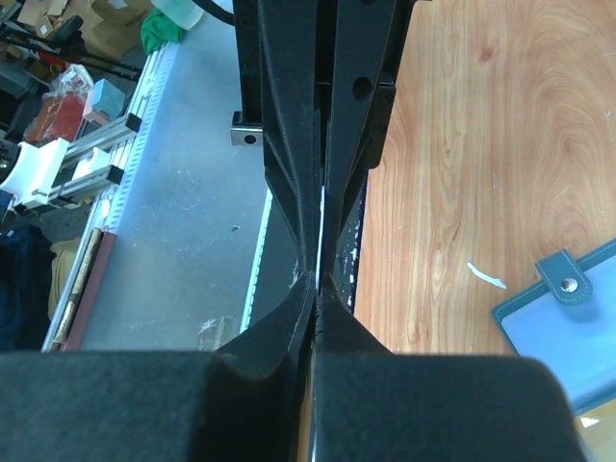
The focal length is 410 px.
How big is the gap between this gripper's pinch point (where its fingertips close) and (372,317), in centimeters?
20.4

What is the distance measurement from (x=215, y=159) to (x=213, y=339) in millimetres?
252

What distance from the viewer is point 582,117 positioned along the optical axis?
0.955 ft

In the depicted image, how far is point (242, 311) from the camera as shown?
433 millimetres

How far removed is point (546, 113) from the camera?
1.017 feet

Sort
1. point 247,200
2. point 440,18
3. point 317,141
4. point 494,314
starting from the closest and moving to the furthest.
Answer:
point 317,141 < point 494,314 < point 440,18 < point 247,200

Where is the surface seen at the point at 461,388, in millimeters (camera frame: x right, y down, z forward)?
(12, 12, 31)

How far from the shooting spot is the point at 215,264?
19.26 inches

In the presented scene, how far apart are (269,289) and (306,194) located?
0.886 feet

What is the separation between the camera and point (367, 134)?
193mm

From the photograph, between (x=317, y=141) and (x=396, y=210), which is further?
(x=396, y=210)

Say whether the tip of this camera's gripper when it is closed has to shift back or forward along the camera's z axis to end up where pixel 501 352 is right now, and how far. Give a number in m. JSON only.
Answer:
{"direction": "forward", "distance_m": 0.120}

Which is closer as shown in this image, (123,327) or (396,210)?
(396,210)

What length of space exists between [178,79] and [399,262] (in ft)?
1.959

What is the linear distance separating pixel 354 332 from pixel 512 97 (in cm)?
32.0

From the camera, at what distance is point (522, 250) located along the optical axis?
0.284 metres

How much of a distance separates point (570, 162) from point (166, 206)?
0.508 m

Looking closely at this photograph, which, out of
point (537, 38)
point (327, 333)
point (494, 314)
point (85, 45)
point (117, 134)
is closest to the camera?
point (327, 333)

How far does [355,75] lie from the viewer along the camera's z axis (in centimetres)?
15.5

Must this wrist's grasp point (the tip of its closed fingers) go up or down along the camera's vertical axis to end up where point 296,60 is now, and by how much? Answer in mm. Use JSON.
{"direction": "up", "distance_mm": 82}

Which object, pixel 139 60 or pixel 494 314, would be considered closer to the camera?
pixel 494 314

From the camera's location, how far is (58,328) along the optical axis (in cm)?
59.7

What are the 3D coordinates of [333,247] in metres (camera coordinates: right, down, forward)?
(0.010, 0.007, 0.166)

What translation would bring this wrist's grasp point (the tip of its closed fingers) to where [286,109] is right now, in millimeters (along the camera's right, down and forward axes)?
(-11, -65, 9)

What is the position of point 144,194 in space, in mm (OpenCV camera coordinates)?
(-255, -57, 666)

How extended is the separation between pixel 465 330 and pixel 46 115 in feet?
12.374

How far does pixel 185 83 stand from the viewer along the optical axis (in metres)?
0.737
